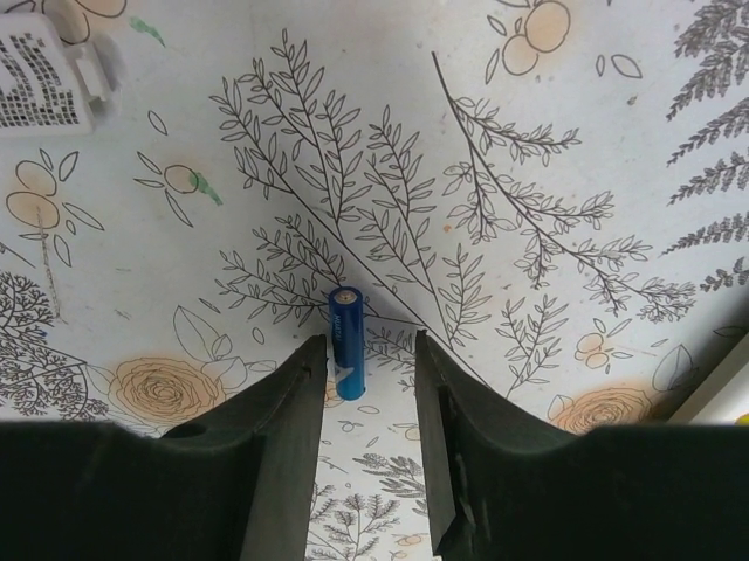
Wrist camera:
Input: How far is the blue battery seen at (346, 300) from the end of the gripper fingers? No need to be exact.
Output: Approximately 2cm
